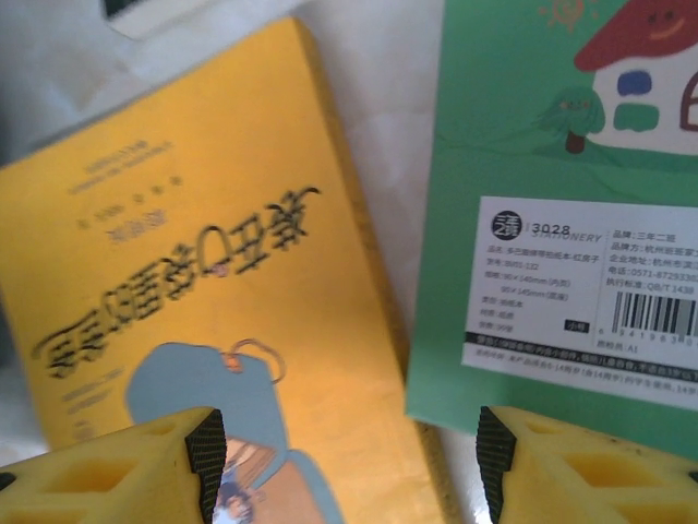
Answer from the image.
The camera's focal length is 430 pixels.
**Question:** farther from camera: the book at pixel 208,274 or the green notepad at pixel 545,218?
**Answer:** The book, I'd say.

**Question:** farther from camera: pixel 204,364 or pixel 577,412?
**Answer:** Pixel 204,364, I'd say.

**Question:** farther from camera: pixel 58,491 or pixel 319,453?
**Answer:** Pixel 319,453, I'd say.

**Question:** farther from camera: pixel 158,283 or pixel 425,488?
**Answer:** Pixel 158,283, I'd say.

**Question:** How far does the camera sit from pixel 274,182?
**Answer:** Maybe 127 mm.

